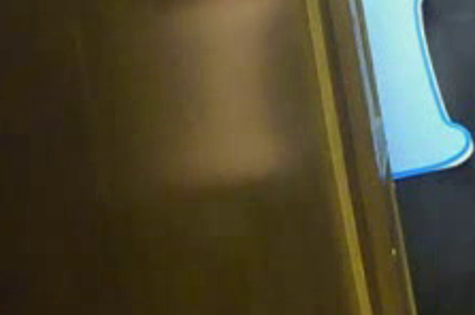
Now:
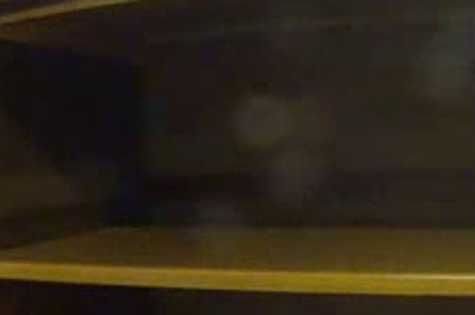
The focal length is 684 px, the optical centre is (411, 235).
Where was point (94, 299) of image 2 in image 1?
out of view
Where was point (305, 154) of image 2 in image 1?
hidden
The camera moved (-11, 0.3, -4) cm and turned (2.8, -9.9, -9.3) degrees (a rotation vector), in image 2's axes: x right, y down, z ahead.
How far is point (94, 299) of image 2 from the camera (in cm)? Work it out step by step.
In image 1: out of view, so can't triangulate
Depth ≈ 67.2 cm
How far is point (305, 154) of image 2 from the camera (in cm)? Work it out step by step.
In image 1: hidden, so can't triangulate
Depth ≈ 69.3 cm
